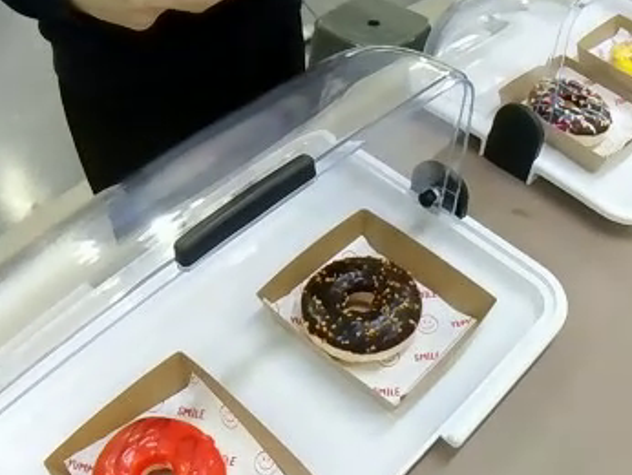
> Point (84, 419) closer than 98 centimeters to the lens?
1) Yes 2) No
1) Yes
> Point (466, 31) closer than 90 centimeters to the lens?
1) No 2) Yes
2) Yes
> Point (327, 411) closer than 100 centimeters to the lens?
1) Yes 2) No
1) Yes
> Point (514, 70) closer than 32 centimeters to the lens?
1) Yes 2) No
2) No
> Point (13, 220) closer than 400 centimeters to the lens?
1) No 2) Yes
2) Yes
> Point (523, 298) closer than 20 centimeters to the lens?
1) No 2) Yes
1) No
